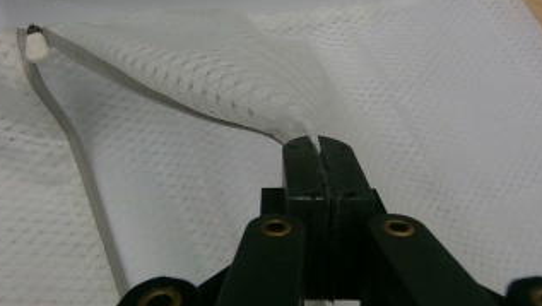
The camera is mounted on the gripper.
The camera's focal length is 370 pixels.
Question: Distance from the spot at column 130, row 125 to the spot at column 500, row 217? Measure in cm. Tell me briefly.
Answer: From the spot at column 500, row 217 to the spot at column 130, row 125 it is 25cm.

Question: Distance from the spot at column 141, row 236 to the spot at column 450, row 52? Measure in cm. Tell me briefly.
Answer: From the spot at column 450, row 52 to the spot at column 141, row 236 it is 28cm.

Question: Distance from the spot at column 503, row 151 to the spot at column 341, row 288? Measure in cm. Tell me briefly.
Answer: From the spot at column 341, row 288 to the spot at column 503, row 151 it is 25cm.

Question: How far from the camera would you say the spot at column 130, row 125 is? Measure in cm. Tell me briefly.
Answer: The camera sees the spot at column 130, row 125 at a depth of 23cm.

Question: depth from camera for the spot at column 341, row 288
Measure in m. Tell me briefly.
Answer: The spot at column 341, row 288 sits 0.08m from the camera.

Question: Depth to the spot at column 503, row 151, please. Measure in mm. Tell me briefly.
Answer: Measured from the camera, the spot at column 503, row 151 is 271mm away.

